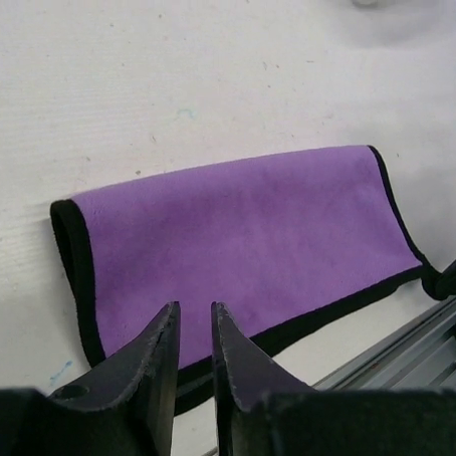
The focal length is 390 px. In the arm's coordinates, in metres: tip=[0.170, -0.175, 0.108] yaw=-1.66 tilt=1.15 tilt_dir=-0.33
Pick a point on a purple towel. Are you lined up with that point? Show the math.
Purple towel: at (293, 238)
Spot straight below the gripper: (123, 321)
Error right in the image ≈ 0.134 m
Error up in the image ≈ 0.069 m
Image right, in the arm's axes = (cos(yaw), sin(yaw)) = (cos(-1.66), sin(-1.66)) = (-0.089, -0.996)
Image up, in the arm's axes = (-sin(yaw), cos(yaw)) = (0.996, -0.089)
Move = error right * image right + error up * image up = 0.134 * (-0.089, -0.996) + 0.069 * (0.996, -0.089) = (0.057, -0.140) m
Target = tip + move = (0.170, -0.175) + (0.057, -0.140) = (0.227, -0.315) m
Length of the move = sqrt(0.057^2 + (-0.140)^2) = 0.151 m
Lined up (within 0.02 m)? 0.151 >= 0.02, so no
